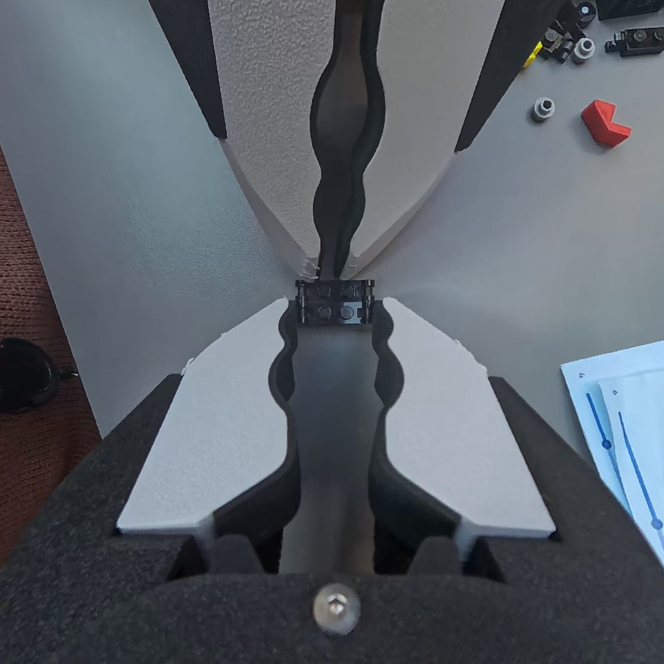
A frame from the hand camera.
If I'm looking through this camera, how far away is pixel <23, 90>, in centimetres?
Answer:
15.0cm
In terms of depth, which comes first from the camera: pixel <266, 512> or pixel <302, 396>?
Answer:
pixel <266, 512>
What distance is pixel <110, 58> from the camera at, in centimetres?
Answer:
15.1cm
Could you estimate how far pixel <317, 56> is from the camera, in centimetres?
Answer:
8.8cm
